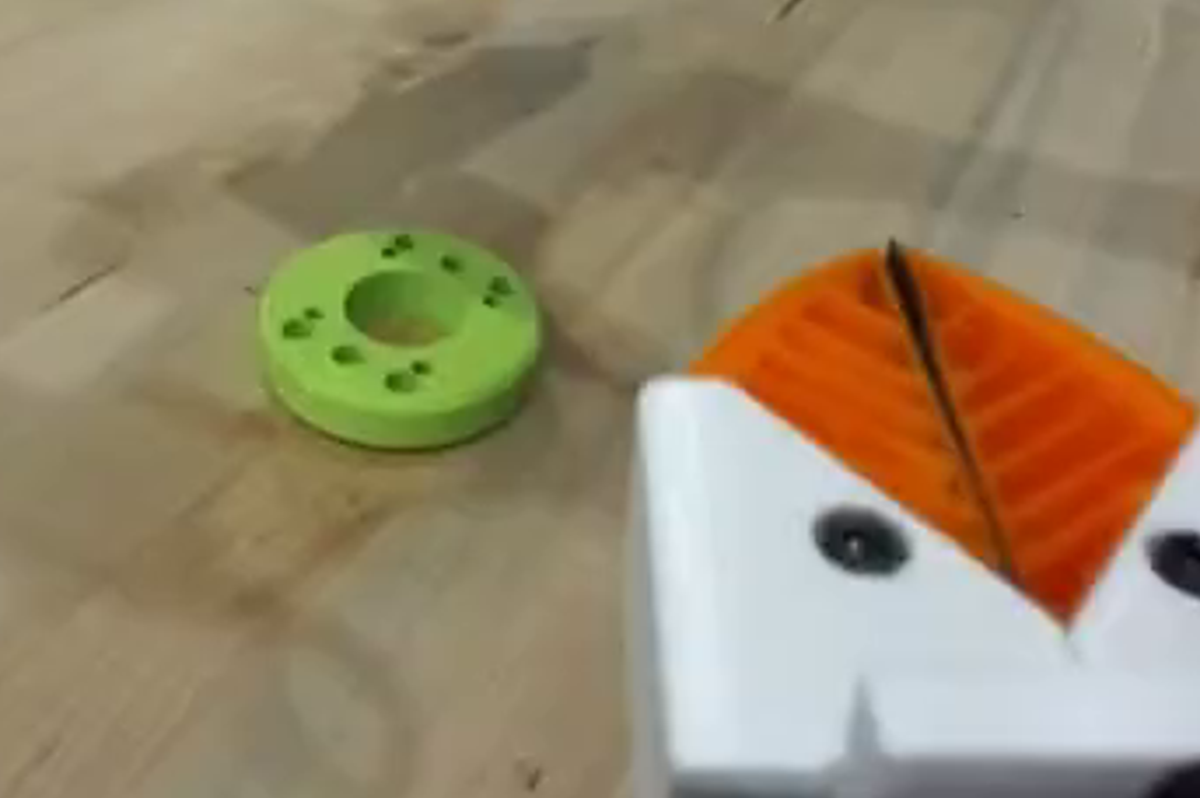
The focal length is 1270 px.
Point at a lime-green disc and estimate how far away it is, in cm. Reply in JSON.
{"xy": [400, 334], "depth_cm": 41.9}
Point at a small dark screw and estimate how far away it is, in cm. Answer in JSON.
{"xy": [858, 540], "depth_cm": 11.8}
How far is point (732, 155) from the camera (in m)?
0.550
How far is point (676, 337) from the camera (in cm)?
44.6
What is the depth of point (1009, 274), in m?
0.508
